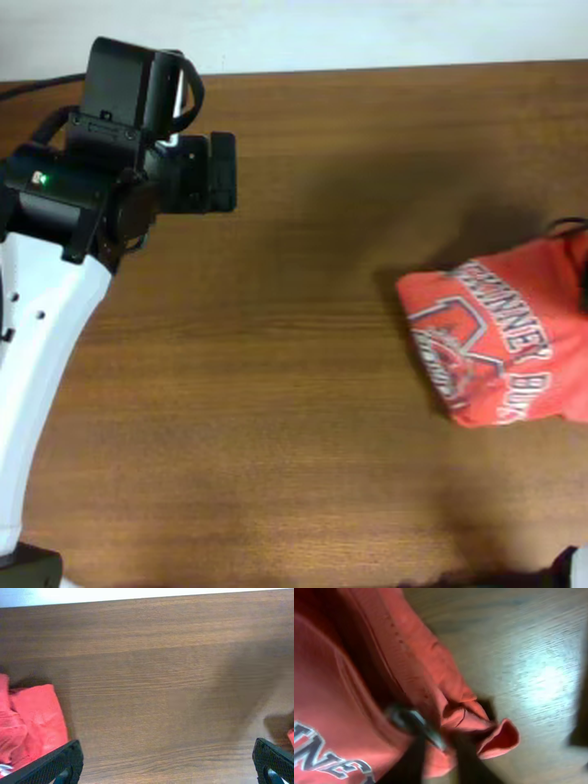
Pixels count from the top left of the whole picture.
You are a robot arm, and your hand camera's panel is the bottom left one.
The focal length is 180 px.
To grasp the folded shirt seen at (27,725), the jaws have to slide left.
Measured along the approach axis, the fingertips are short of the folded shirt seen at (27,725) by 0.202 metres.
